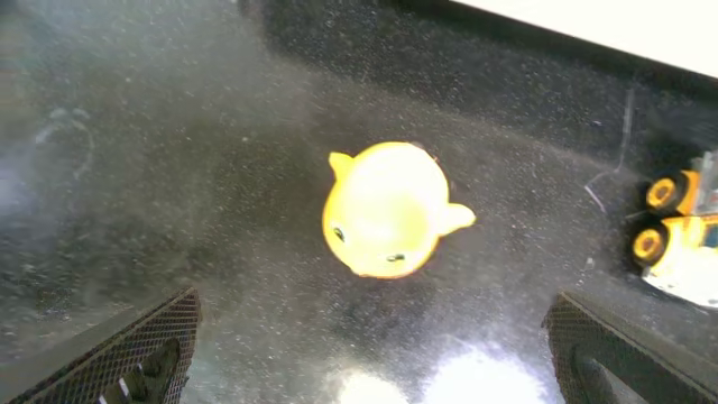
point [489, 246] depth:
11.5 inches.
estimated depth of point [586, 294]:
11.0 inches.
point-to-point distance point [448, 182]–point [333, 297]:
5.3 inches.
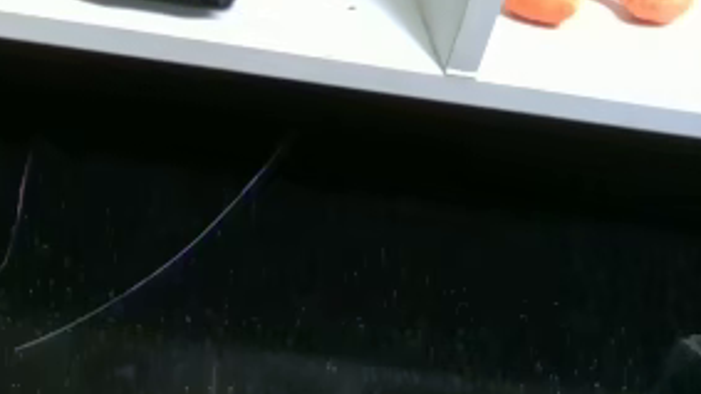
point [464, 55] depth:
12.0 inches.
estimated depth of point [377, 335]:
12.7 inches.
point-to-point distance point [464, 55]–point [352, 179]:
4.4 inches.
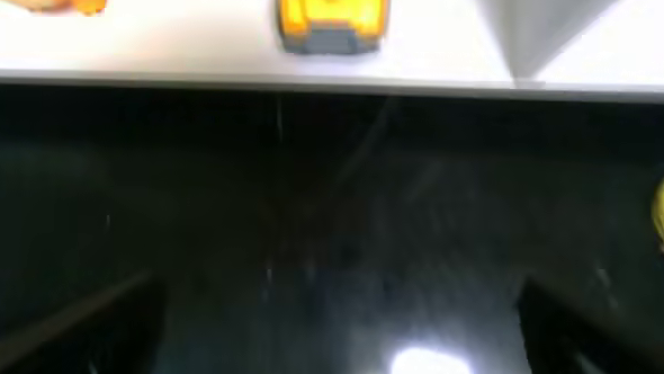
point [379, 45] depth:
8.8 inches.
estimated depth of point [486, 101]:
12.5 inches.
point-to-point distance point [619, 358]–point [566, 195]:
10.8 inches.
